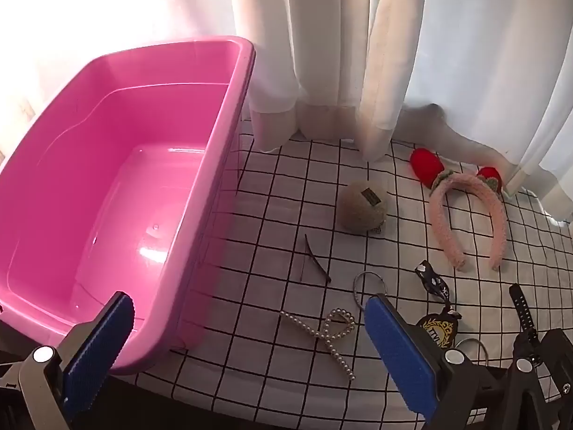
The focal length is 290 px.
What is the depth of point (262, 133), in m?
0.421
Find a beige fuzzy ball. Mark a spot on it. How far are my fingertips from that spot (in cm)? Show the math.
Where the fingertips would meet: at (248, 290), depth ≈ 13.1 cm
Beige fuzzy ball: at (362, 201), depth ≈ 33.7 cm
Forward = object depth - fingertip depth = 33.7 - 13.1 = 20.6 cm
Right of the fingertips ≈ 14.0 cm
Down from the fingertips ≈ -5.1 cm
Total distance = √(forward² + right² + down²) = √(20.6² + 14.0² + (-5.1)²) = 25.4 cm
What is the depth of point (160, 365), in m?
0.285
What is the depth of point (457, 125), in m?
0.352
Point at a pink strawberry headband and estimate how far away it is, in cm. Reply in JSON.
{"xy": [485, 184], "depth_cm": 34.4}
